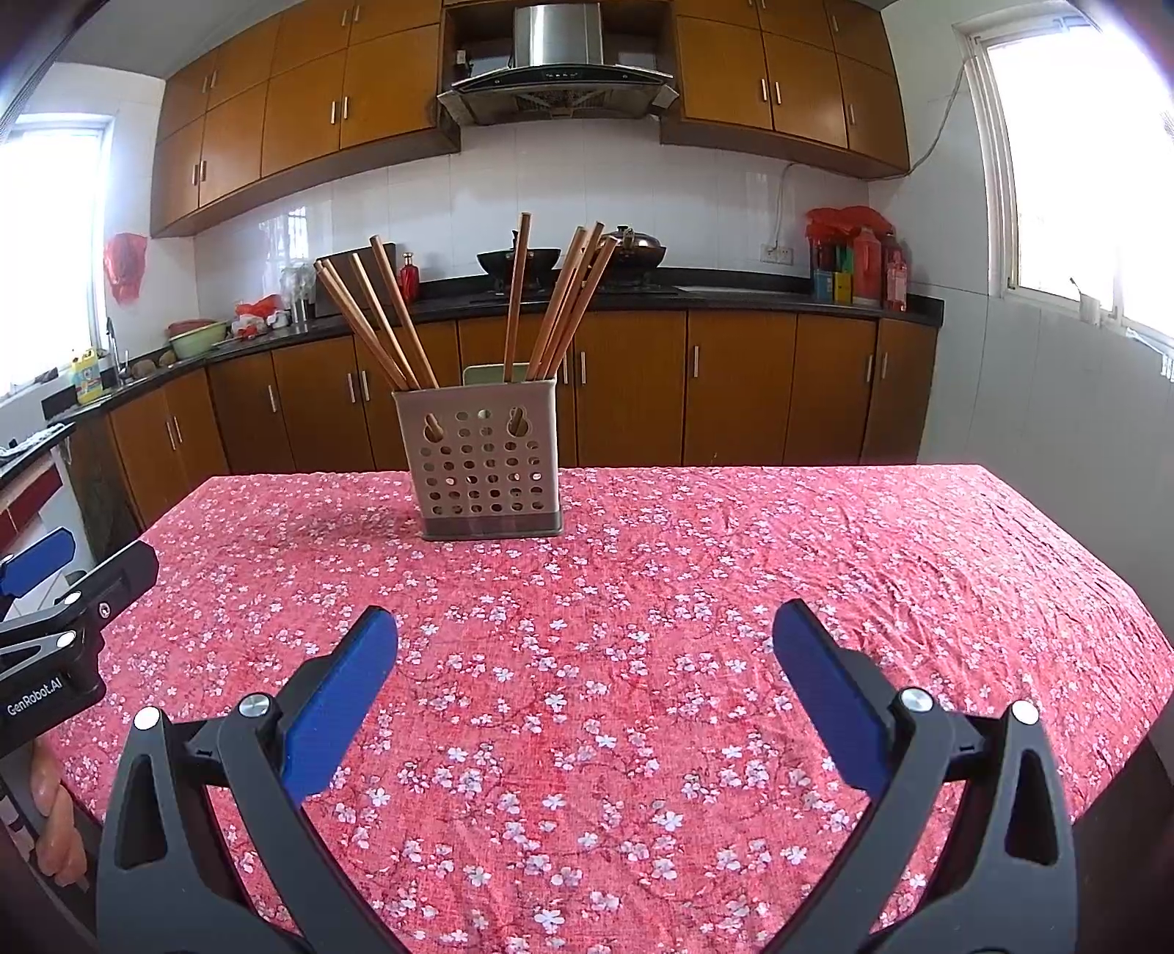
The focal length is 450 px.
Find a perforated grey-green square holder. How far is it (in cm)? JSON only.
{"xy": [486, 481], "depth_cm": 38.2}
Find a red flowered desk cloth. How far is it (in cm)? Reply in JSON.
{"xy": [588, 756], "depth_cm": 20.8}
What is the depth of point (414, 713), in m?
0.230
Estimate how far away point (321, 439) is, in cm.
152.4
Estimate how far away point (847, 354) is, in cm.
148.0
